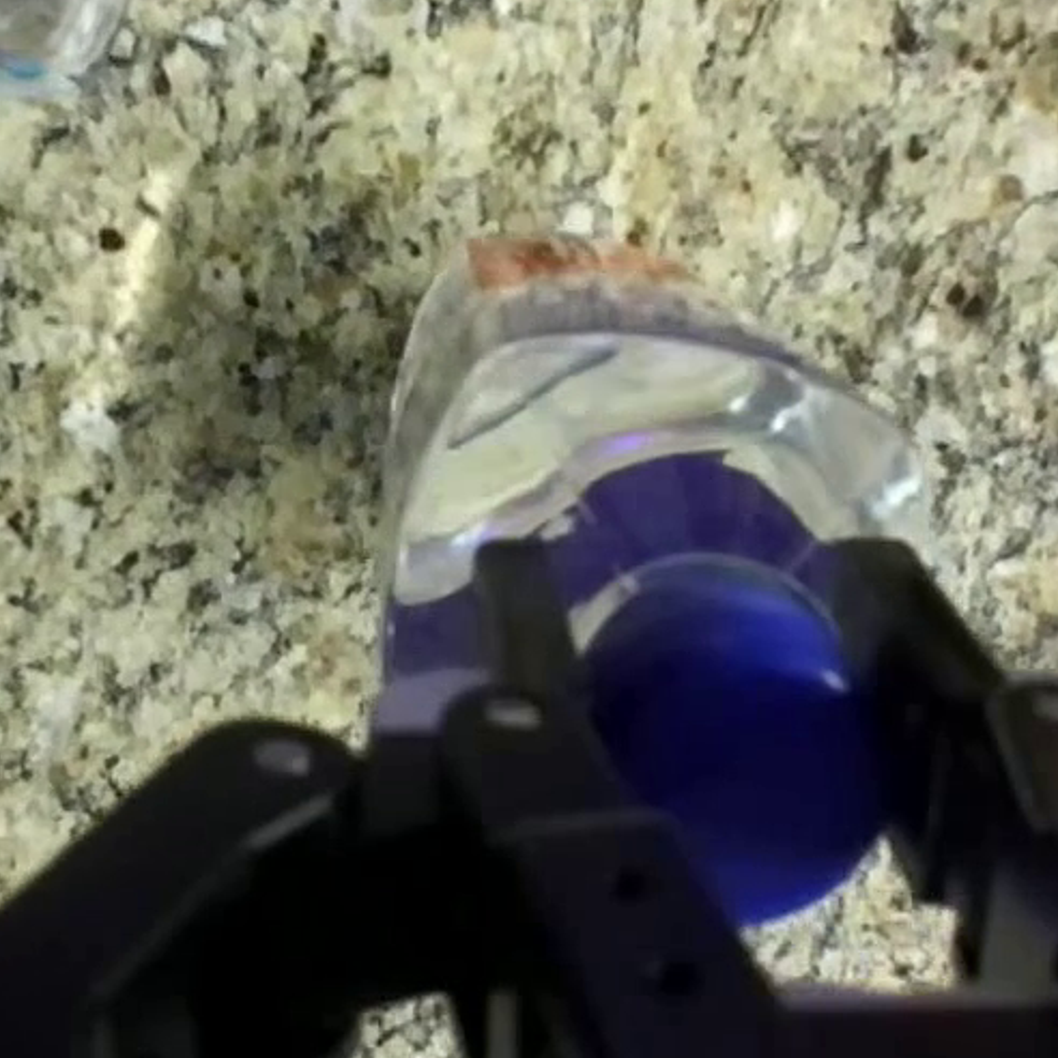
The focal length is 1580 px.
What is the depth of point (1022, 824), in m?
0.114
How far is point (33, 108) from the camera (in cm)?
33.1
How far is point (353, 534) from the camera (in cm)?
35.1
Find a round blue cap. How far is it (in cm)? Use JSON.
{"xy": [723, 708], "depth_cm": 15.0}
